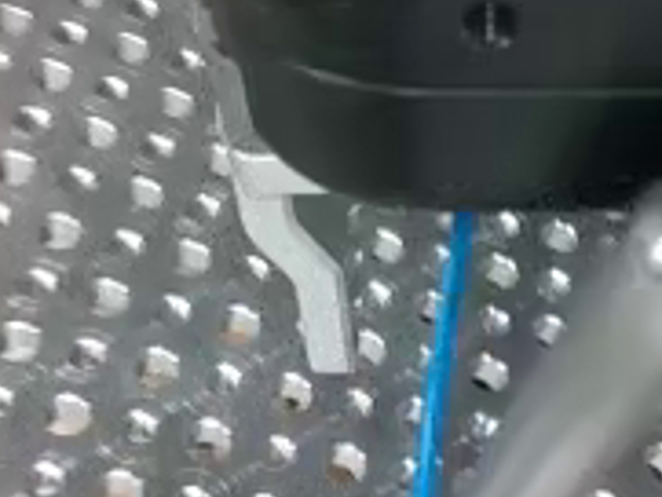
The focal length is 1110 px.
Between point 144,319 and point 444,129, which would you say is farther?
point 144,319

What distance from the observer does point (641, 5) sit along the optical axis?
0.251ft

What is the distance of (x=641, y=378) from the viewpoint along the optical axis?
86 mm

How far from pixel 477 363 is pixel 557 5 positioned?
0.179m

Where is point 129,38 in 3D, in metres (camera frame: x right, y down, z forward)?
(-0.050, -0.052, 0.290)

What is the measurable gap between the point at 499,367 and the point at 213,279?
67mm

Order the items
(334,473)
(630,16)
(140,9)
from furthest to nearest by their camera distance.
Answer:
(140,9) > (334,473) > (630,16)

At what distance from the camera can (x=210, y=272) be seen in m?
0.253

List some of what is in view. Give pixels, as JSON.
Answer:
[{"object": "blue cable", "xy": [440, 381]}]

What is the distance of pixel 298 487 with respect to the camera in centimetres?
22.7

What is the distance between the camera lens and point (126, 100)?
27.7 cm

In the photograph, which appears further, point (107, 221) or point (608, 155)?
point (107, 221)

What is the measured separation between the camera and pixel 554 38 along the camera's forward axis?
79mm

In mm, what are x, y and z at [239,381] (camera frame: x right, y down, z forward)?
(-19, 29, 240)

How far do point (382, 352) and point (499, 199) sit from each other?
15.7 centimetres

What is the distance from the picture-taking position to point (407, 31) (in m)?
0.080

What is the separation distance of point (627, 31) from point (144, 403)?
0.568 ft

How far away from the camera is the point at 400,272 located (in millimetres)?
259
